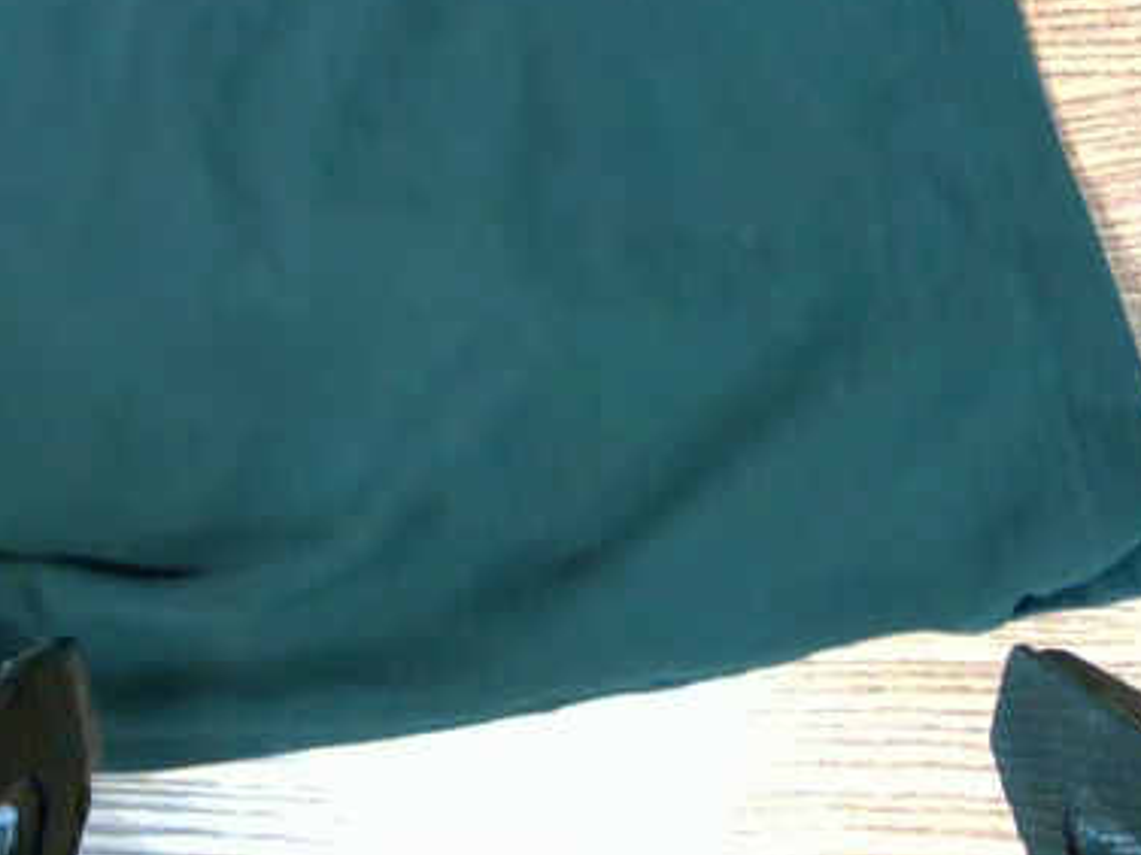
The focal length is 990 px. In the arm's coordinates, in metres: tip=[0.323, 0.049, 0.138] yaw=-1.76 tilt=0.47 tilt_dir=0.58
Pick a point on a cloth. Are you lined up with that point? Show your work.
Cloth: pixel (356, 274)
Where the gripper would land: (777, 419)
Gap right in the image: about -0.115 m
Gap up in the image: about 0.032 m
Image right, in the arm's axes = (cos(yaw), sin(yaw)) = (cos(-1.76), sin(-1.76)) = (-0.188, -0.982)
Image up, in the arm's axes = (-sin(yaw), cos(yaw)) = (0.982, -0.188)
Move = gap right * image right + gap up * image up = -0.115 * (-0.188, -0.982) + 0.032 * (0.982, -0.188) = (0.053, 0.107) m
Goal = tip + move = (0.323, 0.049) + (0.053, 0.107) = (0.376, 0.156) m
Distance to move = sqrt(0.053^2 + 0.107^2) = 0.119 m
Lined up (within 0.02 m)? 0.119 >= 0.02, so no
